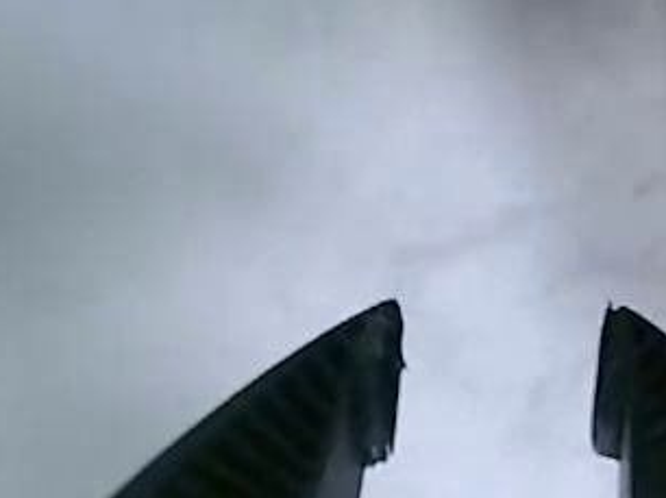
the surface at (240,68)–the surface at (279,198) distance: 2.4 cm
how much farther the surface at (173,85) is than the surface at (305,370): 5.3 cm
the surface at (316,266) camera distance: 18.1 cm
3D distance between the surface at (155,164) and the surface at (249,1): 3.3 cm
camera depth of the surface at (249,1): 17.2 cm
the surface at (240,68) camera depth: 17.4 cm
